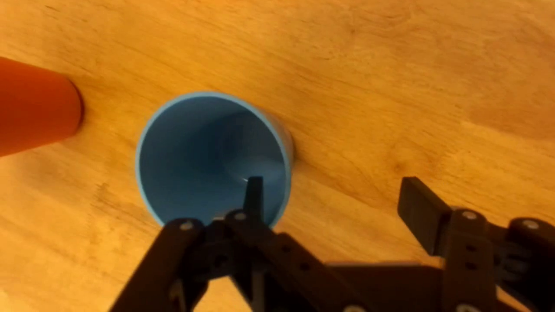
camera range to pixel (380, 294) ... 3 inches
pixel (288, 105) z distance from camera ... 9 inches
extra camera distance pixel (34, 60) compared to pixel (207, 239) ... 6 inches
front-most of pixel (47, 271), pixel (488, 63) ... pixel (488, 63)
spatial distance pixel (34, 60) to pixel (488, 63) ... 13 inches
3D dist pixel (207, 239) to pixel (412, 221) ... 4 inches
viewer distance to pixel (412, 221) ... 6 inches
